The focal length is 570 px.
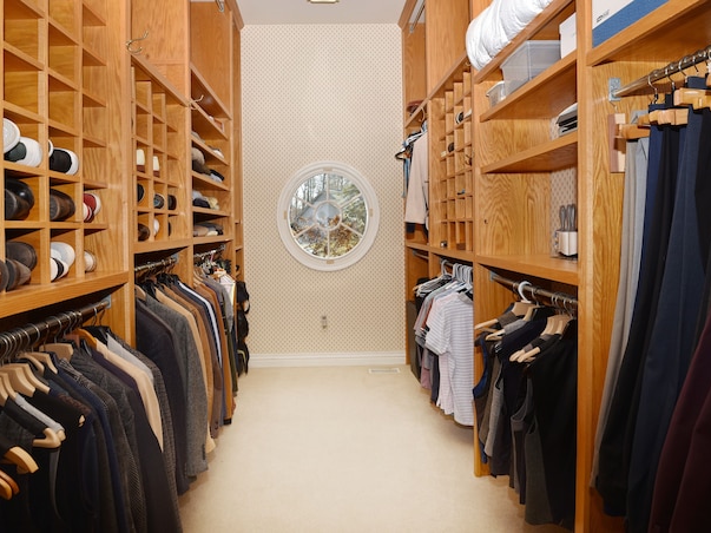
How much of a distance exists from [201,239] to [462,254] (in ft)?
4.90

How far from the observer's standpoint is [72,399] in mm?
1454

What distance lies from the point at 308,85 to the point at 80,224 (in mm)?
3458

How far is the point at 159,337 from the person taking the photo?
216 cm

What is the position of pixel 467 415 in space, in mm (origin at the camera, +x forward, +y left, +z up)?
(2894, -565, -752)

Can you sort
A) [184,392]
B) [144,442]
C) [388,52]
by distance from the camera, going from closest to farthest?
[144,442] < [184,392] < [388,52]

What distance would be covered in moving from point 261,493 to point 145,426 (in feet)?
3.54

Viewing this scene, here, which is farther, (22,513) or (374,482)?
(374,482)

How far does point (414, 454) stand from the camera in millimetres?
3039

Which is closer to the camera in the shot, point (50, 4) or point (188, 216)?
point (50, 4)

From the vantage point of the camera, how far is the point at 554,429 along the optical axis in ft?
5.95

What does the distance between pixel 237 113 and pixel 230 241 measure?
1156 millimetres

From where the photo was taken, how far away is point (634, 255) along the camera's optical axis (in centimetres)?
141

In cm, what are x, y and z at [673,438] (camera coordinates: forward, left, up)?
(110, -61, -33)

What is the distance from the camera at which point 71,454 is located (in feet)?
4.54

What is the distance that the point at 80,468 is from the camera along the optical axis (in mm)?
1382

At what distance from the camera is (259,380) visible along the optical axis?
4606mm

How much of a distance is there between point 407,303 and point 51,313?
10.0ft

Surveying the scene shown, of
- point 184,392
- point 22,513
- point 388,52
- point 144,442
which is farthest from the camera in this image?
point 388,52

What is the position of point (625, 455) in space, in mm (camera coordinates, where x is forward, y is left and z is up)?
(1364, -641, -450)

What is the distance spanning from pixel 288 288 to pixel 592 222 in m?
3.75

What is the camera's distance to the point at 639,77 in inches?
61.5

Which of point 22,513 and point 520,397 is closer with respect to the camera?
point 22,513
